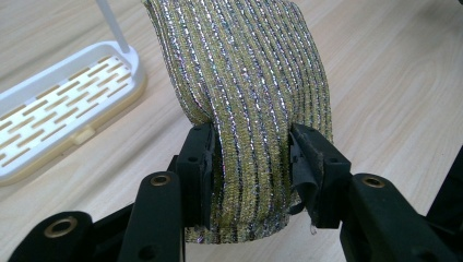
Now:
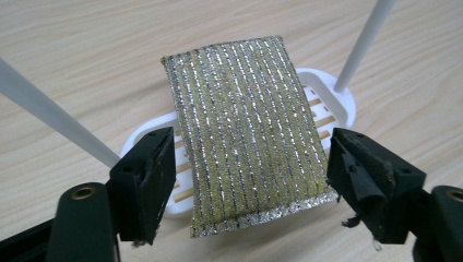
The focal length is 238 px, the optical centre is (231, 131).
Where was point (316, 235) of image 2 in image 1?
[127, 159]
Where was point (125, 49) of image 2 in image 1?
out of view
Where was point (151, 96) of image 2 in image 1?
out of view
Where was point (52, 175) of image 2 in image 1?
out of view
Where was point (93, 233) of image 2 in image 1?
on the gripper
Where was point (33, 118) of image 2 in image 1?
out of view
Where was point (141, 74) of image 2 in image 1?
out of view
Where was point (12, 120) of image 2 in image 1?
out of view
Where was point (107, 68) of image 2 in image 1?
out of view
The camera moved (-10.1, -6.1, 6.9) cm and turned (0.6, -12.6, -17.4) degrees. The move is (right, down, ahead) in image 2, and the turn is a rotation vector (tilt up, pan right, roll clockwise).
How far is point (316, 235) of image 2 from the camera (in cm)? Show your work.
Match in image 1: (127, 159)
Lens distortion: small
Corrected for the turn = (127, 159) rotated by (-0.6, 12.6, 17.4) degrees = (180, 137)
Parallax in x = 180 - 316 = -136 px
Pixels from centre = 180 - 231 = -51 px
Depth = (focal length × move right - pixels from centre × move ahead) / parallax = (238 × (-10.1) - (-51) × 6.9) / (-136) = (-2403.8 - (-351.9)) / (-136) = -2051.9 / (-136) = 15.1 cm
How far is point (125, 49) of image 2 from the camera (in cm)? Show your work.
Match in image 1: out of view, so can't triangulate
Depth ≈ 23.5 cm
